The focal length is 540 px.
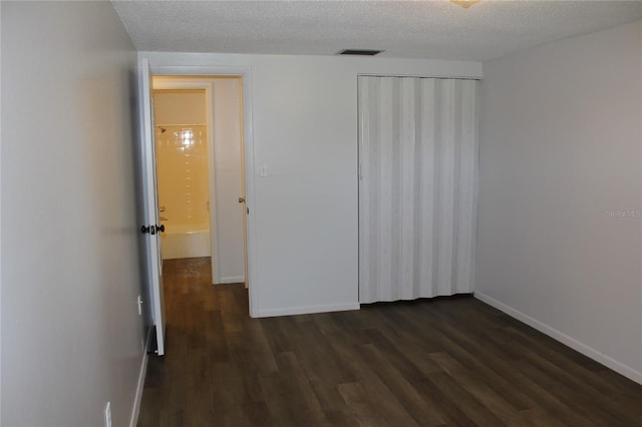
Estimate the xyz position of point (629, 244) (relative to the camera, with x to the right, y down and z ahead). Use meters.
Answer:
(1.95, 0.19, 3.38)

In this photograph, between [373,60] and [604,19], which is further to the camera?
[373,60]

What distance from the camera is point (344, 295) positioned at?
4.77 meters

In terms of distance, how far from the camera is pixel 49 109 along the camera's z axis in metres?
1.47

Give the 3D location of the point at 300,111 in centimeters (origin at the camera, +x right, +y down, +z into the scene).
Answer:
(-17, -85, 447)

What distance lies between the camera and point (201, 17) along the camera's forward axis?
3.06 m

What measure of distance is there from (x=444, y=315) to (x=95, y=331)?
326 centimetres

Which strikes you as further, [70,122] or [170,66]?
[170,66]

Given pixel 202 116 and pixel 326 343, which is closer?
pixel 326 343

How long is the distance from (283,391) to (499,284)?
94.1 inches

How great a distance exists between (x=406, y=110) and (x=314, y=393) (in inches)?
103

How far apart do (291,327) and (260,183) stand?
47.5 inches

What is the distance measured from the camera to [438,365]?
358cm

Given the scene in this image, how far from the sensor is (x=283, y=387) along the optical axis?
3.30 meters

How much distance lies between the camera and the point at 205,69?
14.0ft

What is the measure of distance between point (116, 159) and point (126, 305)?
31.4 inches

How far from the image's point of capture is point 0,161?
1.08 metres

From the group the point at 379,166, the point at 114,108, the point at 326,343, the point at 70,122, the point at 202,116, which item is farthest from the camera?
the point at 202,116

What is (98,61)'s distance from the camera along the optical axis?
235cm

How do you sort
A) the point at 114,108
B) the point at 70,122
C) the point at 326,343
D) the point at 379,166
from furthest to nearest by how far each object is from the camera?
the point at 379,166 > the point at 326,343 > the point at 114,108 > the point at 70,122

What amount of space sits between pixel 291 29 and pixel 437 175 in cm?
212

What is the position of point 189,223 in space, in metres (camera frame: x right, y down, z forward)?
(-1.96, 0.14, 7.96)

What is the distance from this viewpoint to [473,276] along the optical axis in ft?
16.8
